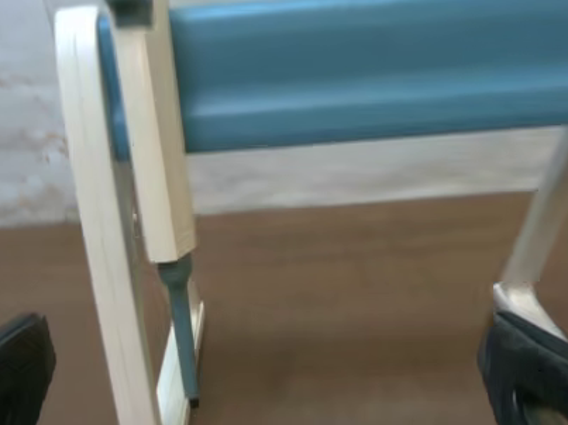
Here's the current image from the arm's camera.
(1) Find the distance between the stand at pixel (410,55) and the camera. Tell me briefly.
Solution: About 0.216 metres.
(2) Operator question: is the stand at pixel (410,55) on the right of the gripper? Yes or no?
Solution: Yes
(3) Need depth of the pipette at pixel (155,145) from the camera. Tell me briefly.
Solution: About 0.207 metres.
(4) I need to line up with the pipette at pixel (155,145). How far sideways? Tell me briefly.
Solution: 0.052 metres to the left, roughly.
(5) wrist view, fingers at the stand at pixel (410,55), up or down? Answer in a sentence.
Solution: Shift up, then it points at the stand at pixel (410,55).
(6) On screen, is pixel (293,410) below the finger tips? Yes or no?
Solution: Yes.
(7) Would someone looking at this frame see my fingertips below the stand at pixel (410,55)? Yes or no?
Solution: Yes.
